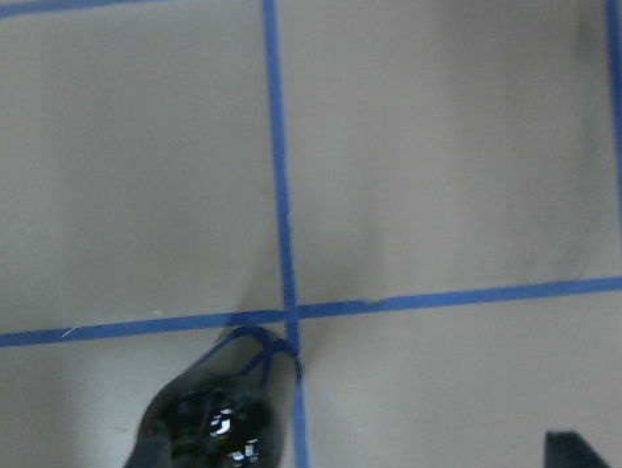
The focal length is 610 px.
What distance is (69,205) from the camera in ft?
1.472

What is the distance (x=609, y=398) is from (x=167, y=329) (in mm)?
321

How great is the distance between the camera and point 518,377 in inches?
17.25

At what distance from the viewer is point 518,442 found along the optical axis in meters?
0.440

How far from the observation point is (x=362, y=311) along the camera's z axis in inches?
17.38

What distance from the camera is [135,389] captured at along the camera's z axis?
0.451 meters

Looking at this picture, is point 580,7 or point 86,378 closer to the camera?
point 580,7

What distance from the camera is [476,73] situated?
0.431m

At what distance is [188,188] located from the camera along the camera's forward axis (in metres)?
0.444

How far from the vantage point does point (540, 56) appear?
428 millimetres

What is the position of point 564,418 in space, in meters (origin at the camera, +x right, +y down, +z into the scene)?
(0.181, 0.131, 0.438)

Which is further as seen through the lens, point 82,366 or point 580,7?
point 82,366

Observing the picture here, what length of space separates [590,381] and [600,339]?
0.031 meters

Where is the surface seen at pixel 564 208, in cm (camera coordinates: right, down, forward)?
(18.0, -1.8, 43.2)

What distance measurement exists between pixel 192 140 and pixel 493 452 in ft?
1.025

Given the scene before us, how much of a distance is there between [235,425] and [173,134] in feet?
0.767

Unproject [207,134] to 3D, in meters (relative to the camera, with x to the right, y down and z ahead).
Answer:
(-0.075, -0.072, 0.442)

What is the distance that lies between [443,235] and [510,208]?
5.1 centimetres

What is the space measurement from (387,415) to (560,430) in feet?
0.405

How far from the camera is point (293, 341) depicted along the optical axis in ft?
1.458
